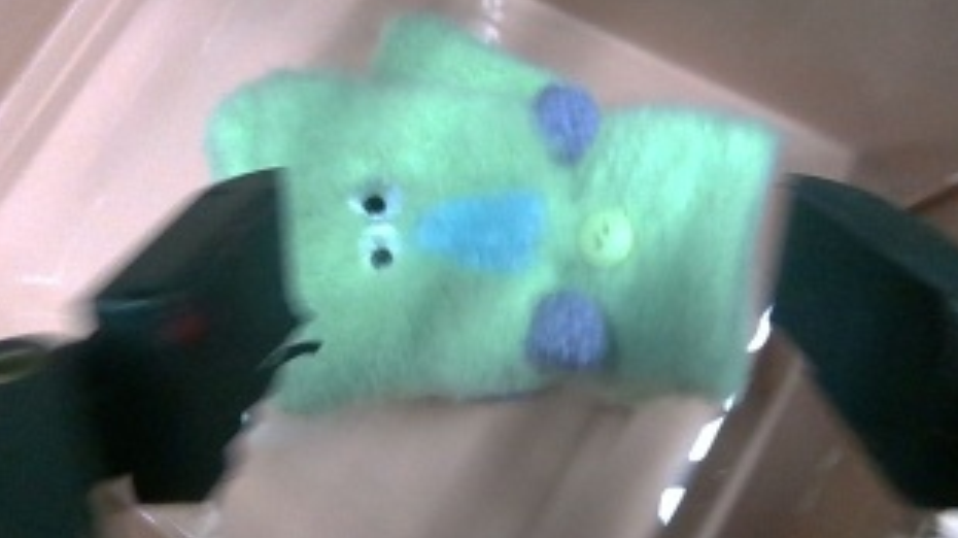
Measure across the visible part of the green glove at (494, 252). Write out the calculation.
Real size: about 7.4 cm
Opposite edges: (488, 48), (499, 394)
Apparent size = sqrt((499 - 488)^2 + (394 - 48)^2) = 346 px
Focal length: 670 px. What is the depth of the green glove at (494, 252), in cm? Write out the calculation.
Depth = focal length * real size / apparent size = 670 * 7.4 / 346 = 14.3 cm
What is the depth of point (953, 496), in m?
0.067
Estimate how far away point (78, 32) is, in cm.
21.4
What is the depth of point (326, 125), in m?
0.137
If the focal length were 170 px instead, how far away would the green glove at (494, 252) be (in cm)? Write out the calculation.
Depth = focal length * real size / apparent size = 170 * 7.4 / 346 = 3.6 cm
